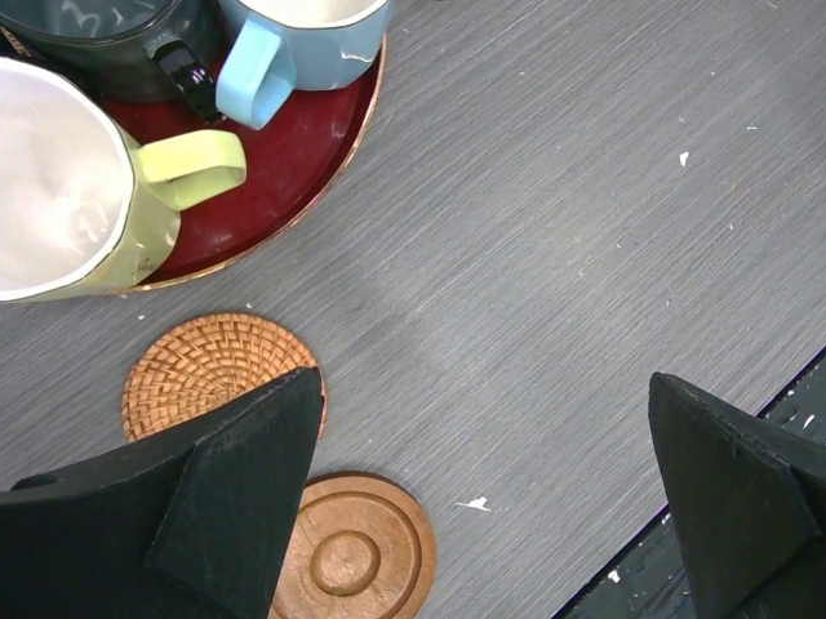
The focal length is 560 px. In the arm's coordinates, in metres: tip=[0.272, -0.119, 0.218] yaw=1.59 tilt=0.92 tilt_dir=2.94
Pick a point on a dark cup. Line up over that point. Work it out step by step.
Dark cup: at (141, 45)
Going straight down, the gripper lands at: (400, 346)
Error right in the picture: about -0.118 m
Error up in the picture: about 0.131 m
Picture right, in the arm's axes = (cos(yaw), sin(yaw)) = (cos(1.59), sin(1.59)) = (-0.019, 1.000)
Picture up, in the arm's axes = (-sin(yaw), cos(yaw)) = (-1.000, -0.019)
Move = error right * picture right + error up * picture up = -0.118 * (-0.019, 1.000) + 0.131 * (-1.000, -0.019) = (-0.129, -0.120) m
Target = tip + move = (0.272, -0.119) + (-0.129, -0.120) = (0.143, -0.239) m
Distance to move = sqrt((-0.129)^2 + (-0.120)^2) = 0.176 m
Already lined up (within 0.02 m)? 0.176 >= 0.02, so no
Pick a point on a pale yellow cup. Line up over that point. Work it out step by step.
Pale yellow cup: at (69, 196)
Going straight down, the gripper lands at: (400, 346)
Error right in the picture: about -0.171 m
Error up in the picture: about 0.079 m
Picture right, in the arm's axes = (cos(yaw), sin(yaw)) = (cos(1.59), sin(1.59)) = (-0.019, 1.000)
Picture up, in the arm's axes = (-sin(yaw), cos(yaw)) = (-1.000, -0.019)
Move = error right * picture right + error up * picture up = -0.171 * (-0.019, 1.000) + 0.079 * (-1.000, -0.019) = (-0.076, -0.173) m
Target = tip + move = (0.272, -0.119) + (-0.076, -0.173) = (0.196, -0.292) m
Distance to move = sqrt((-0.076)^2 + (-0.173)^2) = 0.189 m
Already lined up (within 0.02 m)? 0.189 >= 0.02, so no
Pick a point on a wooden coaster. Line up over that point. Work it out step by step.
Wooden coaster: at (221, 353)
Going straight down, the gripper lands at: (400, 346)
Error right in the picture: about -0.102 m
Error up in the picture: about -0.003 m
Picture right, in the arm's axes = (cos(yaw), sin(yaw)) = (cos(1.59), sin(1.59)) = (-0.019, 1.000)
Picture up, in the arm's axes = (-sin(yaw), cos(yaw)) = (-1.000, -0.019)
Move = error right * picture right + error up * picture up = -0.102 * (-0.019, 1.000) + (-0.003) * (-1.000, -0.019) = (0.005, -0.102) m
Target = tip + move = (0.272, -0.119) + (0.005, -0.102) = (0.277, -0.221) m
Distance to move = sqrt(0.005^2 + (-0.102)^2) = 0.102 m
Already lined up (within 0.02 m)? 0.102 >= 0.02, so no
